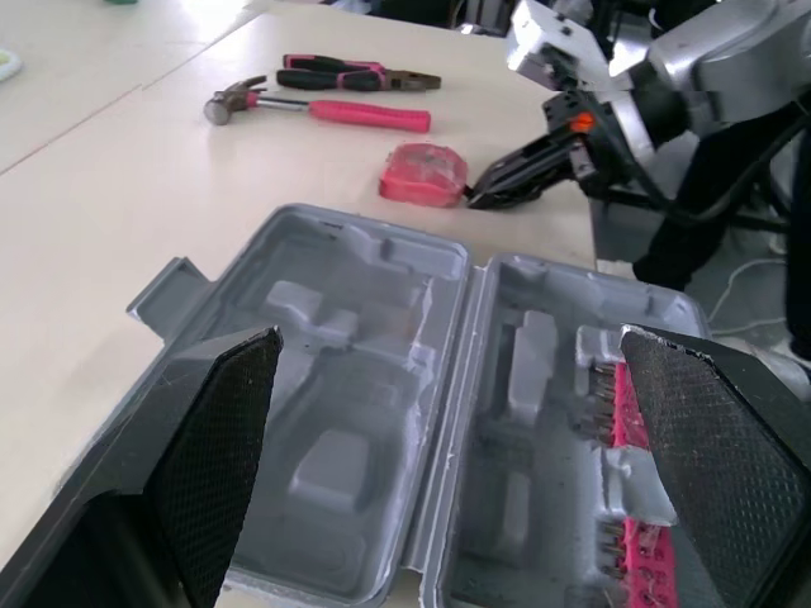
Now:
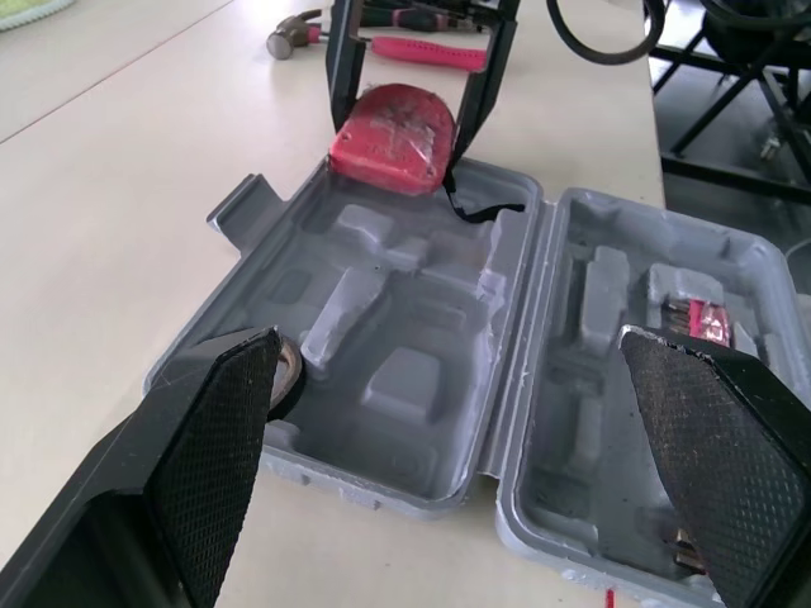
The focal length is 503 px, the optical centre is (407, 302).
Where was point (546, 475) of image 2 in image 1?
[475, 559]
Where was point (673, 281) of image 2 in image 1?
[599, 344]
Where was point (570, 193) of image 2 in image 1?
[500, 257]
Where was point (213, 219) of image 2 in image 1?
[133, 309]
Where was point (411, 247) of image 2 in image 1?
[341, 322]
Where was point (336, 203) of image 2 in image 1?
[266, 279]
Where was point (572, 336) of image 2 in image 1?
[500, 407]
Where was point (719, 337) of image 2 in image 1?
hidden
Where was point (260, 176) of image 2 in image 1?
[185, 259]
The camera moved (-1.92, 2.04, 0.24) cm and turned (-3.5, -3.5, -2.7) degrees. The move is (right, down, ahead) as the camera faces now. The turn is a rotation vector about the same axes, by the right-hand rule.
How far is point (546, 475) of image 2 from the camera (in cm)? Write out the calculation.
Same point in image 1: (475, 559)
Lens distortion: small
With the camera's turn undone = (475, 559) rotated by (3.5, 3.5, 2.7) degrees = (493, 527)
Shift in x = 493 - 546 = -53 px
Pixels from centre = 493 - 407 = 86 px
Depth = (focal length × move right - pixels from centre × move ahead) / shift = (503 × (-1.92) - 86 × 0.24) / (-53) = (-965.76 - 20.64) / (-53) = -986.4 / (-53) = 18.6 cm
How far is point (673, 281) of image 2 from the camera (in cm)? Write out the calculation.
Same point in image 1: (599, 344)
Lens distortion: small
With the camera's turn undone = (599, 344) rotated by (3.5, 3.5, 2.7) degrees = (633, 324)
Shift in y = 324 - 281 = 43 px
Pixels from centre = 324 - 302 = 22 px
Depth = (focal length × move down - pixels from centre × move ahead) / shift = (503 × 2.04 - 22 × 0.24) / 43 = (1026.12 - 5.28) / 43 = 1020.84 / 43 = 23.7 cm
